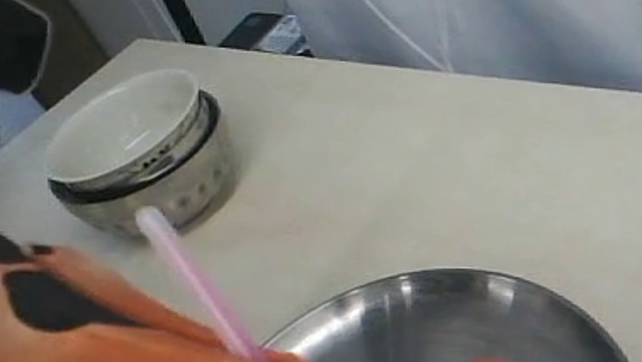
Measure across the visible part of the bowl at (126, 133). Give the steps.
Actual size: about 12.3 cm
Opposite edges: (46, 173), (199, 97)
Size in pixels = sqrt((199 - 46)^2 + (173 - 97)^2) = 171 px
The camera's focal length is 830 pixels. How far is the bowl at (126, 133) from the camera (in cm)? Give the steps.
Depth = focal length * actual size / size in pixels = 830 * 12.3 / 171 = 59.7 cm
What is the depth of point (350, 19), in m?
0.872
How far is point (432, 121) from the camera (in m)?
0.672
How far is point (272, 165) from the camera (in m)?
0.690
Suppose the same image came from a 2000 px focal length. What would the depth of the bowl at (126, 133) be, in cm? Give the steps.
Depth = focal length * actual size / size in pixels = 2000 * 12.3 / 171 = 143.9 cm
